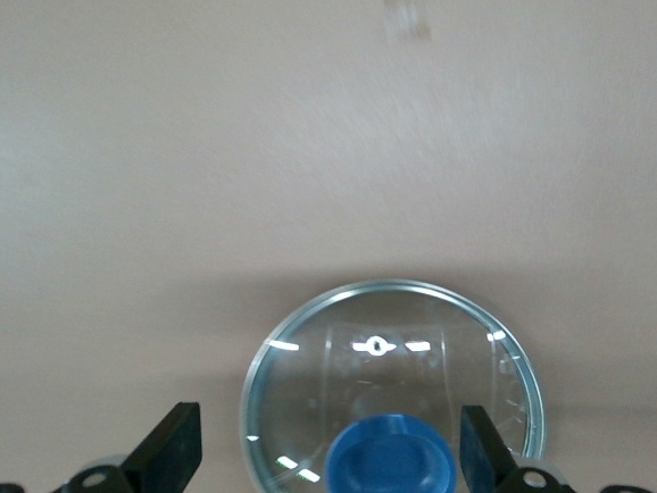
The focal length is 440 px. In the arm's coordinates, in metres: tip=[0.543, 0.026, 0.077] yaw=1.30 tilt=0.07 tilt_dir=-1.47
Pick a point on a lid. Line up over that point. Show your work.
Lid: at (301, 391)
Going straight down, the gripper lands at: (351, 341)
Error right in the picture ≈ -0.029 m
Error up in the picture ≈ -0.030 m
Picture right, in the arm's axes = (cos(yaw), sin(yaw)) = (cos(1.30), sin(1.30)) = (0.267, 0.964)
Picture up, in the arm's axes = (-sin(yaw), cos(yaw)) = (-0.964, 0.267)
Move = error right × picture right + error up × picture up = -0.029 × (0.267, 0.964) + (-0.030) × (-0.964, 0.267) = (0.021, -0.036) m
Goal = tip + move = (0.543, 0.026) + (0.021, -0.036) = (0.564, -0.010) m
Distance to move = √(0.021² + (-0.036)²) = 0.042 m
Lined up to begin with (within 0.02 m)? 0.042 ≥ 0.02, so no
